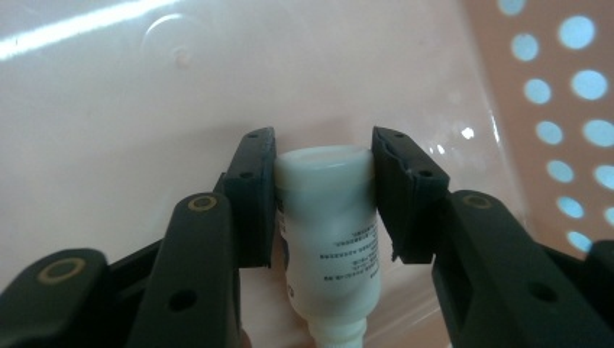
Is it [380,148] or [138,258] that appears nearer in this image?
[138,258]

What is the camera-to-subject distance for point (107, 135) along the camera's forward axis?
0.102 metres

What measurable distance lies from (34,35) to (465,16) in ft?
0.461

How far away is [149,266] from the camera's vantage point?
0.071 m

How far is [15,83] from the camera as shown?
0.312 ft

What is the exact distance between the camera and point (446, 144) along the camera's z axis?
12.3 cm

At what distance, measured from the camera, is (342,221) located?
9.1 cm

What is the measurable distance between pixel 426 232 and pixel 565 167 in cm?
6.6

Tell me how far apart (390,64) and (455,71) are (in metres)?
0.026

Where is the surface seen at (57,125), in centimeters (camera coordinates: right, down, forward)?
(-7.9, -1.6, 9.9)

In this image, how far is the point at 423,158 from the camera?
83 mm

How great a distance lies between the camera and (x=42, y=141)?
99 millimetres

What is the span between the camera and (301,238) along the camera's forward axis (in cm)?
9.4

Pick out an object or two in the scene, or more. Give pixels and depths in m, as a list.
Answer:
- small white bottle (329, 218): 0.090 m

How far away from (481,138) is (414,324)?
8.4 centimetres

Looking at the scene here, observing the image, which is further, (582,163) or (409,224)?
(582,163)

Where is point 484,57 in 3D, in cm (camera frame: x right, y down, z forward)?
(6.4, -4.3, 11.4)
